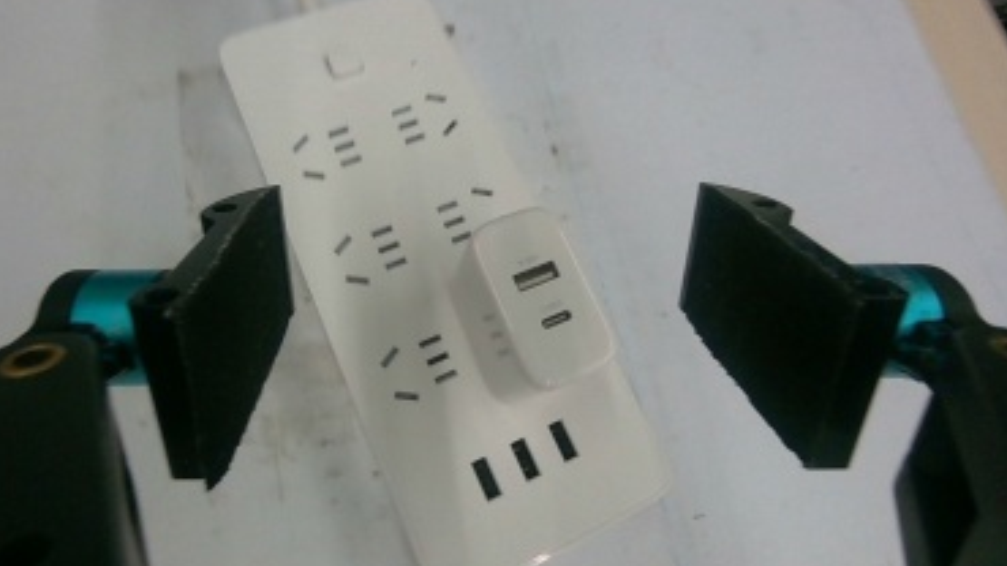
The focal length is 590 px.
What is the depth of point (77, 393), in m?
0.064
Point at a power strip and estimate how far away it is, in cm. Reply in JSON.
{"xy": [518, 461], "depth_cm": 18.8}
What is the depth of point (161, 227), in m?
0.230
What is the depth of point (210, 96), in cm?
25.0
